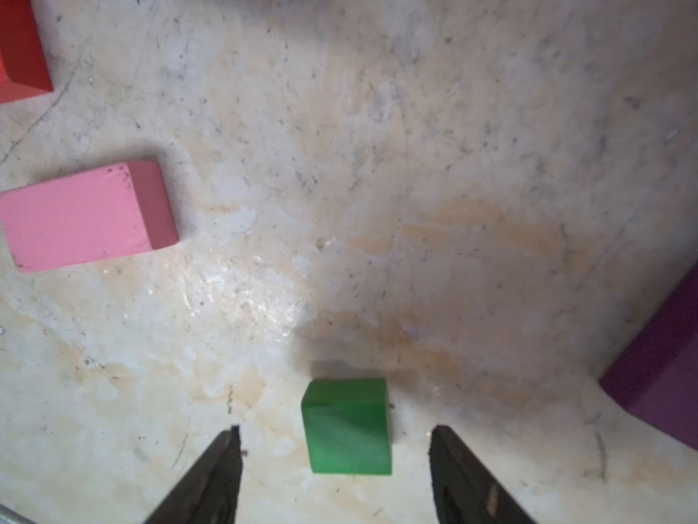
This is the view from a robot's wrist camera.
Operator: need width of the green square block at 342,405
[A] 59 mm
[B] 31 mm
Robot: [B]
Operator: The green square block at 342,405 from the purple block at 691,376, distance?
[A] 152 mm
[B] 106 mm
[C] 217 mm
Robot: [B]
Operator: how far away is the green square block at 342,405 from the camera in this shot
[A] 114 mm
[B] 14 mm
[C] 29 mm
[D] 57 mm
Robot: [A]
